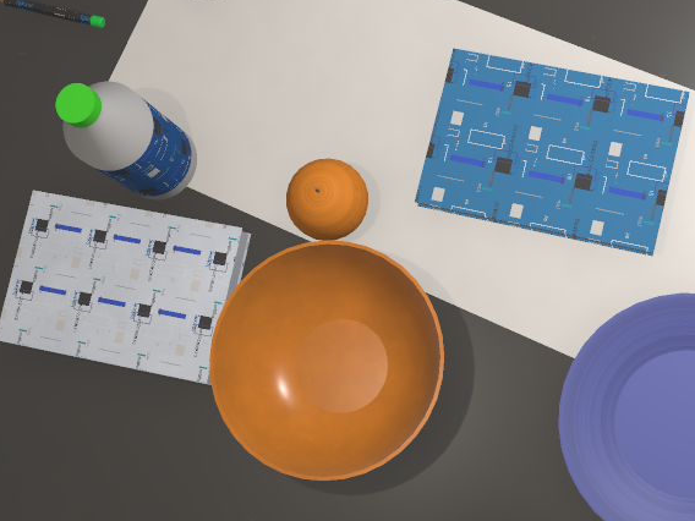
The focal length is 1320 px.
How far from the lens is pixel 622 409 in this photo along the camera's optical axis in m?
1.003

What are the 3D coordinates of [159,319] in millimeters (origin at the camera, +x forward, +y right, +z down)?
(1073, -152, 48)

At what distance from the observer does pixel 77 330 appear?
3.564 ft

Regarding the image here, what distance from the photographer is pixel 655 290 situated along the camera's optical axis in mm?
1017

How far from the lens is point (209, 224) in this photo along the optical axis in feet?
3.536

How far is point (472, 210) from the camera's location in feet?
3.419

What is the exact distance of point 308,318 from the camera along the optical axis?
1067 millimetres

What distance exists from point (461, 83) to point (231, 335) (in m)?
0.274

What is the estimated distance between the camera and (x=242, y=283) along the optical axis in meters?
1.024

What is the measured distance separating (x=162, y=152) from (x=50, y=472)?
28.5 cm

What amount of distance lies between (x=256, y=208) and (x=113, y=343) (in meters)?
0.160

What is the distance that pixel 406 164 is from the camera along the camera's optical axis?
1.077 m

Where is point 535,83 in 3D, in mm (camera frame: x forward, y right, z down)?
(1049, 150, -142)

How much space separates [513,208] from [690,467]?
0.787ft
